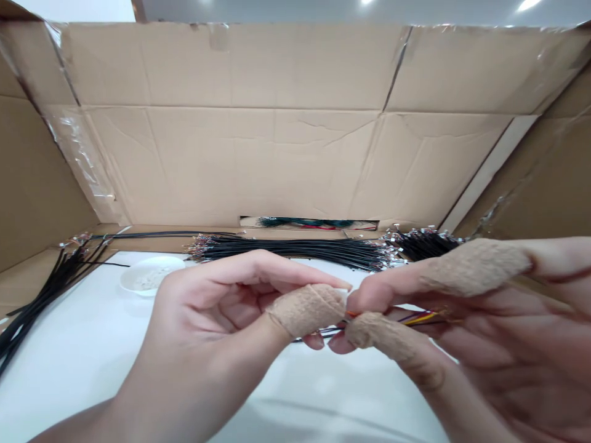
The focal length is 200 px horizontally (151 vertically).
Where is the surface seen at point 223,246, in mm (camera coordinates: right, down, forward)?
(-181, 85, 477)

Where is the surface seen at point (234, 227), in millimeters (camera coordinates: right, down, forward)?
(-212, 28, 662)

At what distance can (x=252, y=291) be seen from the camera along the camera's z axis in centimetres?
11.3

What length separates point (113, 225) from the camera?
0.59 meters

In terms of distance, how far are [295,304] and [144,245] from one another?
588 millimetres

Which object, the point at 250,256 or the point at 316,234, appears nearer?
the point at 250,256

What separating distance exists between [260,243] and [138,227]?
0.47 metres

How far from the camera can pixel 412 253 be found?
60.3 centimetres

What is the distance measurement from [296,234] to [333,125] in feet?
1.33

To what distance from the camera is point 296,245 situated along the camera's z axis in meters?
0.53

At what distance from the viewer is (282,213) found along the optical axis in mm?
669

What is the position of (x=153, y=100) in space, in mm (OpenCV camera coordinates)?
(-326, -373, 405)

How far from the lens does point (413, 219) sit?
72.8 cm

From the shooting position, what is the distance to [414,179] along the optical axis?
0.64m

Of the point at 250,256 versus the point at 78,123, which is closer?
the point at 250,256

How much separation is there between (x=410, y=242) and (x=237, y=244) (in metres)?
0.50

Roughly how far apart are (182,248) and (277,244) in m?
0.25

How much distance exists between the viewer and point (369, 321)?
81 mm

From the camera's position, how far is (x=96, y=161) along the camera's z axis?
0.46 metres

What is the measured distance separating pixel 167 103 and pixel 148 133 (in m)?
0.11
